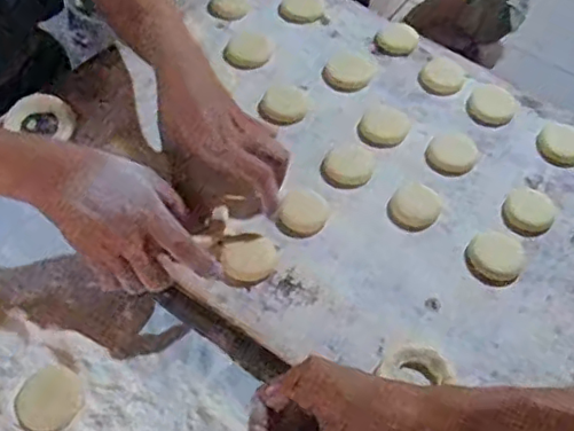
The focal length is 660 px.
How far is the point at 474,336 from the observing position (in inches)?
21.65

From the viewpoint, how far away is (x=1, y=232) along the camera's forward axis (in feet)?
2.02

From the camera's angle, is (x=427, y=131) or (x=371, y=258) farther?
(x=427, y=131)

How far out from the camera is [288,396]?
43.2 centimetres

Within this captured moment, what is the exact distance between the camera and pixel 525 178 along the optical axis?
0.65 metres

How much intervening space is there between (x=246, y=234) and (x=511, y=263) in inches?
9.34

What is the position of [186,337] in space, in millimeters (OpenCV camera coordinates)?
(-85, 103, 558)

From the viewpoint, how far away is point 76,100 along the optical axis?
68.0 centimetres

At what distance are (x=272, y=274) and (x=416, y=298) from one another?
4.95 inches

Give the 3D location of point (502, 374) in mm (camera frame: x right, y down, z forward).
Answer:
(174, 129, 534)

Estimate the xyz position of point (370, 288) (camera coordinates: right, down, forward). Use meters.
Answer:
(0.072, 0.063, 0.570)

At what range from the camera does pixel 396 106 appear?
70.0 cm

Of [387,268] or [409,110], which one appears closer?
[387,268]

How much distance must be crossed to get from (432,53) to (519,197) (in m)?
0.21

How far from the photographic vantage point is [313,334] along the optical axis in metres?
0.54

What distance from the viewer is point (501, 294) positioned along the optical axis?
1.891 ft

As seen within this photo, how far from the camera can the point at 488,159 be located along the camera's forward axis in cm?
65.9

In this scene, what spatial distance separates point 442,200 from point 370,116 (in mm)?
125

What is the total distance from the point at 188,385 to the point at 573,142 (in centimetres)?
44.7

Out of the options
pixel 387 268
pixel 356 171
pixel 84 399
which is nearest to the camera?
pixel 84 399

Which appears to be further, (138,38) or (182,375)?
(138,38)

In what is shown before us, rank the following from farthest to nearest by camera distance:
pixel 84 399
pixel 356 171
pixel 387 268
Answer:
pixel 356 171, pixel 387 268, pixel 84 399

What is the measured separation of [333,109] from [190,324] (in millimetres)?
273
